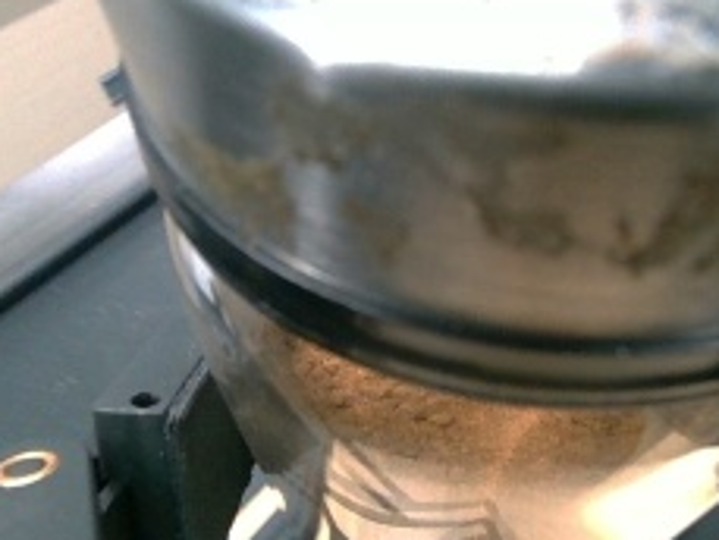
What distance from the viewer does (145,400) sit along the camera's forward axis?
7.8 cm

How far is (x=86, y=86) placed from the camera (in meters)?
1.90

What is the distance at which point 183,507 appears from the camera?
0.251ft

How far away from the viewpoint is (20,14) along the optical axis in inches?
66.61

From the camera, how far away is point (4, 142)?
1.78m

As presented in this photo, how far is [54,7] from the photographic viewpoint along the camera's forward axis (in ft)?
5.69

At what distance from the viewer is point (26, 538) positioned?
6.1 centimetres

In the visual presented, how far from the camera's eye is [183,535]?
0.252 ft

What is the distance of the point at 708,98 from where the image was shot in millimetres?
37
